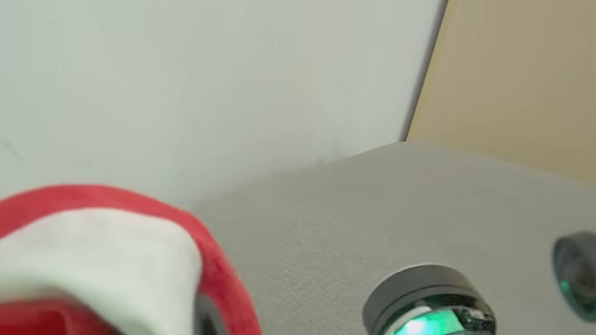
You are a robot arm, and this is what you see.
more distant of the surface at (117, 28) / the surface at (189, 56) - The surface at (189, 56).
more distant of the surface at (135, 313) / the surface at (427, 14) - The surface at (427, 14).
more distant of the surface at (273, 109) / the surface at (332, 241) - The surface at (273, 109).
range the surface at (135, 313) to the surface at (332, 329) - 46.3 centimeters.
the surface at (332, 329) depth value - 51.4 centimeters.
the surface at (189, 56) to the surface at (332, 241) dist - 36.7 centimeters.
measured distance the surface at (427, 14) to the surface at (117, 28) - 108.2 centimeters.
